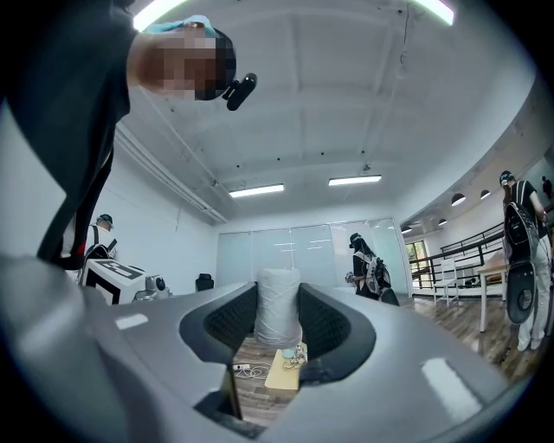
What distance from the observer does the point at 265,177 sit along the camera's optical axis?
10.626 ft

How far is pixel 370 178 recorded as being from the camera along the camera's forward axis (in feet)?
7.227

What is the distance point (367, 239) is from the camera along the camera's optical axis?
113.07 inches

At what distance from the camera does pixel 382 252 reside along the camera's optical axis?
269.1 centimetres

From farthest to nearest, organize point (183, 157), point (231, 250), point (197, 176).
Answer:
point (231, 250) > point (197, 176) > point (183, 157)

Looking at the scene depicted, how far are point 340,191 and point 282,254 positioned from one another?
7.772ft

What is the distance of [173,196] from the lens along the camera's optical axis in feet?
7.826

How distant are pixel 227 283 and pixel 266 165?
122.84 inches

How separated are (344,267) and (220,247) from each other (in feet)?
10.795

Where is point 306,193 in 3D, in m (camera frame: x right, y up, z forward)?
(0.777, 0.718, 3.621)

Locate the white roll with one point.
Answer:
[277,304]

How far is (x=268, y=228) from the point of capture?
3427 mm

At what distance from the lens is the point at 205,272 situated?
3053 mm

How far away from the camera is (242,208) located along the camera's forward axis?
3808mm

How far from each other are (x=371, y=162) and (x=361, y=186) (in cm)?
95.6

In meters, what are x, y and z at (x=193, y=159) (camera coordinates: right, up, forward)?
(-1.932, 1.323, 2.460)

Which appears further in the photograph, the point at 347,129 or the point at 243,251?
the point at 243,251

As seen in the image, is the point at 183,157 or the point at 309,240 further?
the point at 309,240
